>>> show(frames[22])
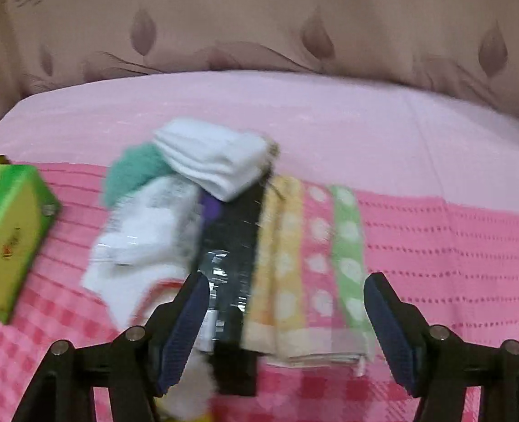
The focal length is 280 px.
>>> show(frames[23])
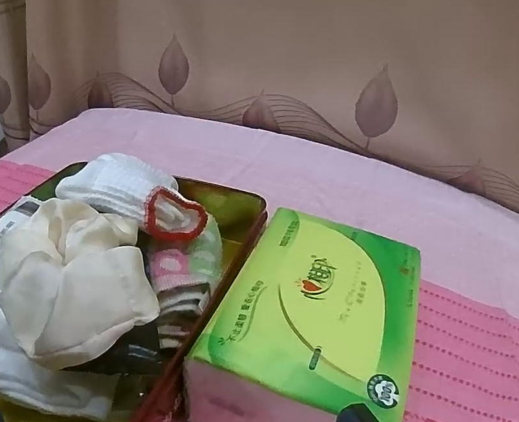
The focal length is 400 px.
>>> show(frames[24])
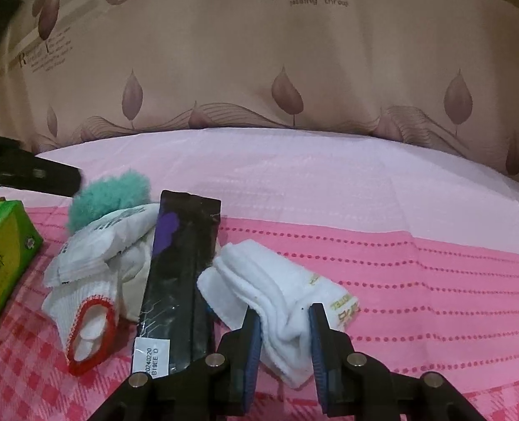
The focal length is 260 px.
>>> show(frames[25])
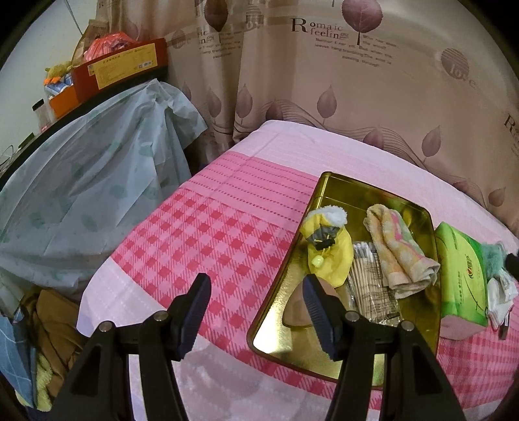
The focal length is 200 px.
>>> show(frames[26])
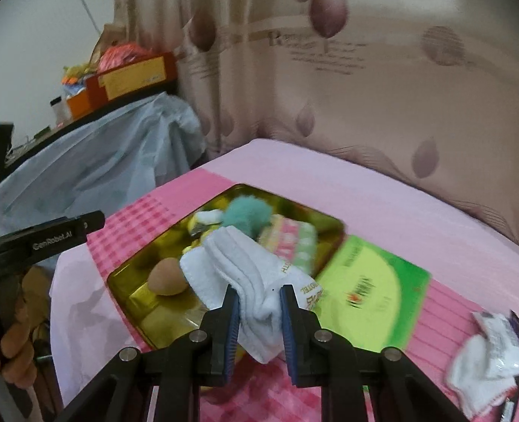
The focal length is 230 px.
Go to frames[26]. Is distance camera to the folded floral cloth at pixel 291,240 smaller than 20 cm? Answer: no
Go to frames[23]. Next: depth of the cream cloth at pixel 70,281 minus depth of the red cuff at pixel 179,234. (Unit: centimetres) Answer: approximately -8.8 cm
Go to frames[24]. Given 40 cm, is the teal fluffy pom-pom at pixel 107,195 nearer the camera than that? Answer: yes
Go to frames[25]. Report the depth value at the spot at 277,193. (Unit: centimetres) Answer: approximately 30.3 cm
